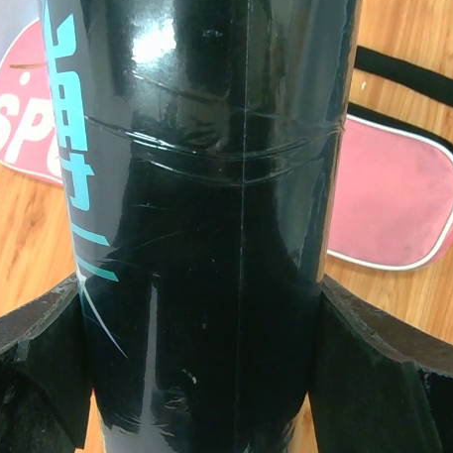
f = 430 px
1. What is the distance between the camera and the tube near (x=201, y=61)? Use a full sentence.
Judging by eye, the tube near (x=201, y=61) is 7cm from the camera.
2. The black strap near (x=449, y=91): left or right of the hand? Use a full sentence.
To grasp the black strap near (x=449, y=91), the jaws have to slide right.
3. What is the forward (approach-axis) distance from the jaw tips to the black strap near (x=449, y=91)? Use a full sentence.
The along-axis distance from the fingertips to the black strap near (x=449, y=91) works out to 19cm.
